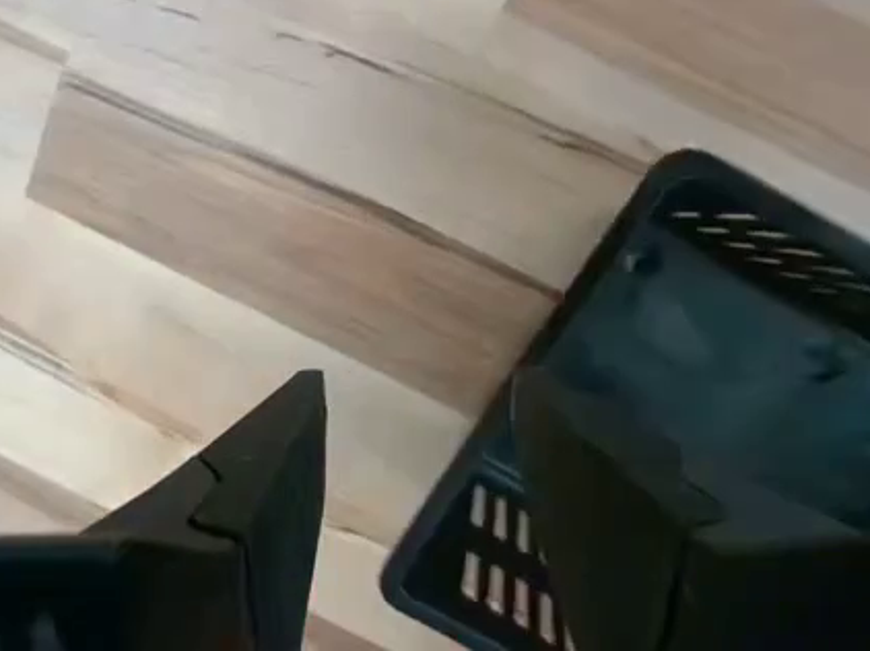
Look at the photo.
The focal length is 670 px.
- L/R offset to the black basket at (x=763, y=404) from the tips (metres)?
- 0.094m right.
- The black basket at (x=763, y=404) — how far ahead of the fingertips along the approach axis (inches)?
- ~2.2in.
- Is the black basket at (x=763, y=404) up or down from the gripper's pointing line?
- Down.
